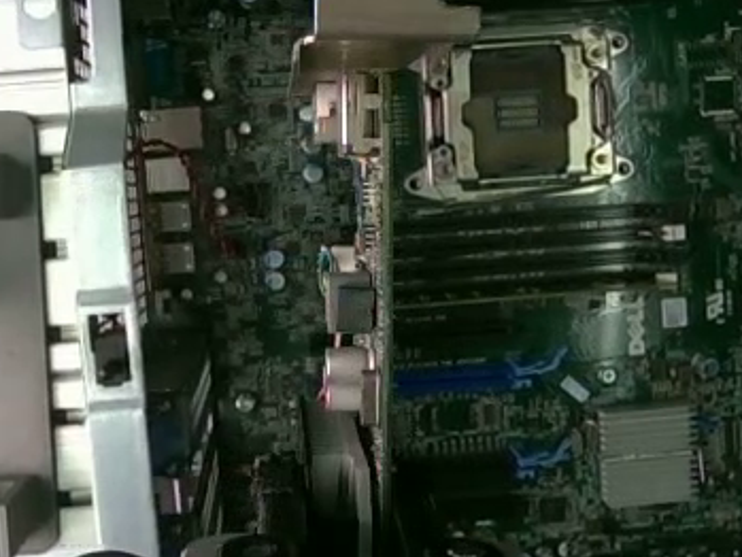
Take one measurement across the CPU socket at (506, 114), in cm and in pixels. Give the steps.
Physical span ≈ 8.5 cm
Edge pixels: (424, 120), (615, 108)
Apparent span = √((615 - 424)² + (120 - 108)²) = 191 px
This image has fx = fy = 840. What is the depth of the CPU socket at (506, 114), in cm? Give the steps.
Depth = focal length × physical span / apparent span = 840 × 8.5 / 191 = 37.4 cm
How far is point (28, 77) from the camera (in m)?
0.384
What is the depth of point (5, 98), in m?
0.385
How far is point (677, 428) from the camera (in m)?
0.377
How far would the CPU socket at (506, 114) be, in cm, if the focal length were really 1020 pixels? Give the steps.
Depth = focal length × physical span / apparent span = 1020 × 8.5 / 191 = 45.4 cm
